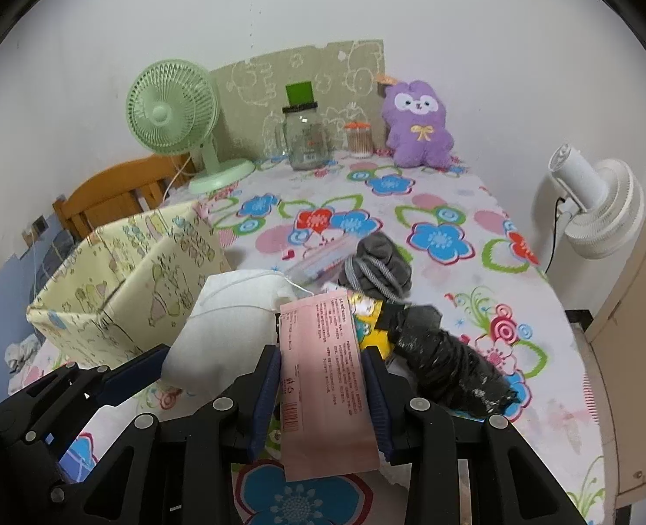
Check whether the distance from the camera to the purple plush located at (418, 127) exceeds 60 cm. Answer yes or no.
no

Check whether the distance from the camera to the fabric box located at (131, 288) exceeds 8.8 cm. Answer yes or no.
yes

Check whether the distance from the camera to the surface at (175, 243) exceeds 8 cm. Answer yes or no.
yes

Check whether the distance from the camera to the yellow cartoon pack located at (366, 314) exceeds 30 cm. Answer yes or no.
no

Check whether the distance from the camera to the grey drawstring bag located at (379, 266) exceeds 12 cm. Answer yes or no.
yes

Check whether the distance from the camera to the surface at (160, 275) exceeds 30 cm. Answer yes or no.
no

